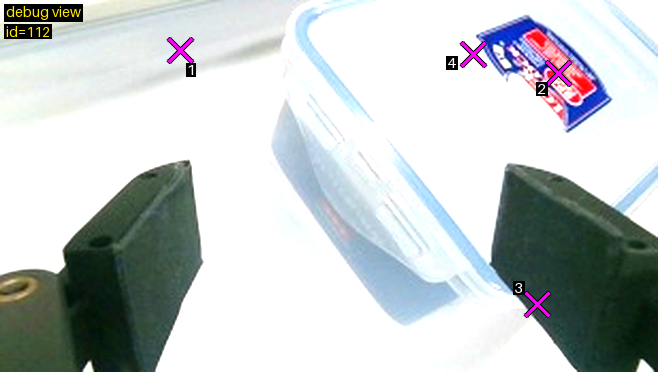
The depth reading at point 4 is 17.4 centimeters.
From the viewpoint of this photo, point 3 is 9.4 centimeters away.
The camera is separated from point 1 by 22.3 centimeters.
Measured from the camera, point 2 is 18.6 centimeters away.
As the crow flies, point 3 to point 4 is 10.9 centimeters.
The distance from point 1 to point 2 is 16.7 centimeters.
